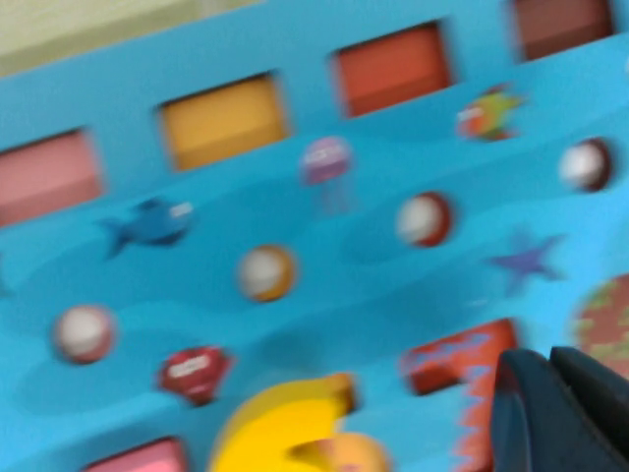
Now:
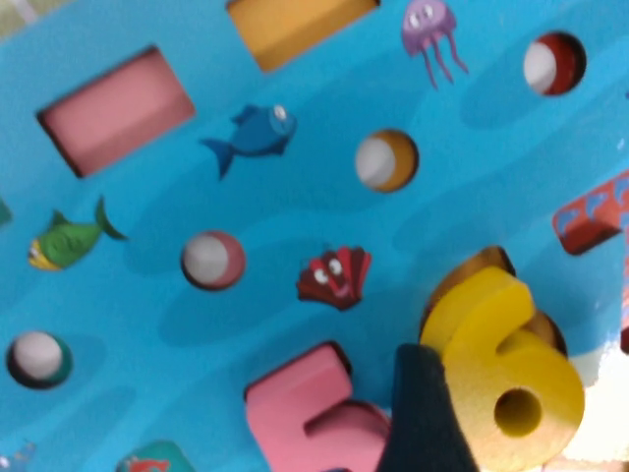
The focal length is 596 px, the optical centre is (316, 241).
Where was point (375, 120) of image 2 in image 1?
[265, 236]
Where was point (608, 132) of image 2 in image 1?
[470, 289]
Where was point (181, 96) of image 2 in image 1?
[95, 177]
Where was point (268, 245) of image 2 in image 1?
[143, 328]
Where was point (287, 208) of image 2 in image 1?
[168, 298]
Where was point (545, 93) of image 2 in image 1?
[416, 243]
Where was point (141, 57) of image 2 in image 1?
[65, 140]
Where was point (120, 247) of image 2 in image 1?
[3, 301]
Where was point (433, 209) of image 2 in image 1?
[303, 326]
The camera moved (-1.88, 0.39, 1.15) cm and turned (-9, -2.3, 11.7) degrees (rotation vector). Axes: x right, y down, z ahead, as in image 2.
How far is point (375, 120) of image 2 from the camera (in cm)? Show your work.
In image 1: (265, 236)
Lens distortion: small
Corrected for the turn = (265, 236) rotated by (9, 2.3, -11.7) degrees = (279, 150)
Shift in x = 279 - 375 = -96 px
Pixels from centre = 279 - 316 = -37 px
Depth = (focal length · move right - pixels from centre · move ahead) / shift = (596 · (-1.88) - (-37) · 1.15) / (-96) = (-1120.48 - (-42.55)) / (-96) = -1077.93 / (-96) = 11.2 cm
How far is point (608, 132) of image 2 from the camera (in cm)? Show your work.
In image 1: (470, 289)
Lens distortion: small
Corrected for the turn = (470, 289) rotated by (9, 2.3, -11.7) degrees = (493, 161)
Shift in x = 493 - 608 = -115 px
Pixels from centre = 493 - 316 = 177 px
Depth = (focal length · move right - pixels from centre · move ahead) / shift = (596 · (-1.88) - 177 · 1.15) / (-115) = (-1120.48 - 203.55) / (-115) = -1324.03 / (-115) = 11.5 cm
